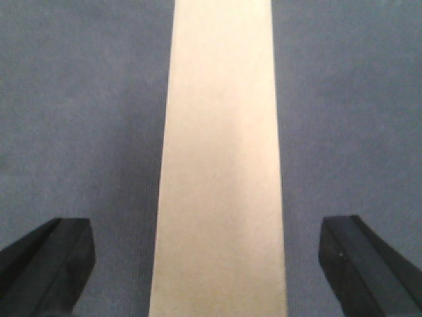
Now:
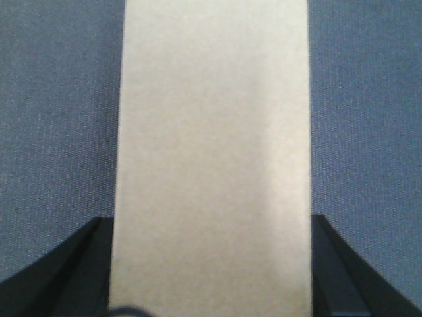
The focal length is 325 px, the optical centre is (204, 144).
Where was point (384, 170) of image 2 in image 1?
hidden
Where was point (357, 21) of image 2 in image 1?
[332, 108]
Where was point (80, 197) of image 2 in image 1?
[105, 255]
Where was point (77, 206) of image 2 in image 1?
[102, 263]
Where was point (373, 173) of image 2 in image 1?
hidden
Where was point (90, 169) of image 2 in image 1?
[114, 230]
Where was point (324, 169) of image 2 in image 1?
[313, 230]
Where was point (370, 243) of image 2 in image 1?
hidden
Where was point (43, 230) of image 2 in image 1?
hidden
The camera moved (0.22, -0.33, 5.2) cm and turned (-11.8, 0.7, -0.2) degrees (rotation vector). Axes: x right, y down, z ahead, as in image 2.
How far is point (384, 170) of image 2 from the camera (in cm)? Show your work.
In image 1: hidden, so can't triangulate
Estimated depth ≈ 24.2 cm
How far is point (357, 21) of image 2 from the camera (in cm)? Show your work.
In image 1: (332, 108)
Lens distortion: small
Without the rotation = (332, 108) rotated by (11.8, -0.7, 0.2) degrees = (333, 38)
Shift in x = 333 − 357 = -24 px
Pixels from centre = 333 − 204 = 129 px
Depth = (focal length × move right − pixels from centre × move ahead) / shift = (325 × 0.22 − 129 × 5.2) / (-24) = (71.5 − 670.8) / (-24) = -599.3 / (-24) = 25.0 cm
